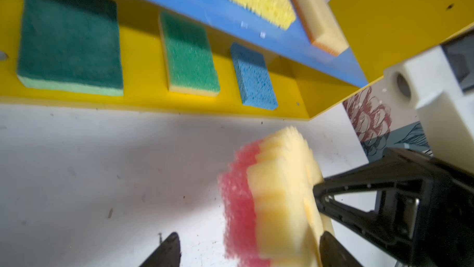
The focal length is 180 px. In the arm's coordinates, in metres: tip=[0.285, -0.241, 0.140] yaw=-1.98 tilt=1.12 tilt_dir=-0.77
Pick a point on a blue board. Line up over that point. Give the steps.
Blue board: at (203, 3)
Going straight down, the gripper lands at: (248, 238)
Offset right in the image ≈ -0.054 m
Offset up in the image ≈ 0.134 m
Image right, in the arm's axes = (cos(yaw), sin(yaw)) = (cos(-1.98), sin(-1.98)) = (-0.398, -0.917)
Image up, in the arm's axes = (-sin(yaw), cos(yaw)) = (0.917, -0.398)
Move = offset right · image right + offset up · image up = -0.054 · (-0.398, -0.917) + 0.134 · (0.917, -0.398) = (0.144, -0.004) m
Target = tip + move = (0.285, -0.241) + (0.144, -0.004) = (0.429, -0.245) m
Length of the move = √(0.144² + (-0.004)²) = 0.144 m
Lined up before moving (within 0.02 m)? 0.144 ≥ 0.02, so no
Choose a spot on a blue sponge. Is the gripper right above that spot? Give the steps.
Blue sponge: at (252, 73)
Going straight down, the gripper lands at: (248, 238)
Offset right in the image ≈ 0.074 m
Offset up in the image ≈ 0.260 m
Image right, in the arm's axes = (cos(yaw), sin(yaw)) = (cos(-1.98), sin(-1.98)) = (-0.398, -0.917)
Image up, in the arm's axes = (-sin(yaw), cos(yaw)) = (0.917, -0.398)
Move = offset right · image right + offset up · image up = 0.074 · (-0.398, -0.917) + 0.260 · (0.917, -0.398) = (0.209, -0.171) m
Target = tip + move = (0.285, -0.241) + (0.209, -0.171) = (0.494, -0.412) m
Length of the move = √(0.209² + (-0.171)²) = 0.270 m
Lined up (within 0.02 m)? 0.270 ≥ 0.02, so no
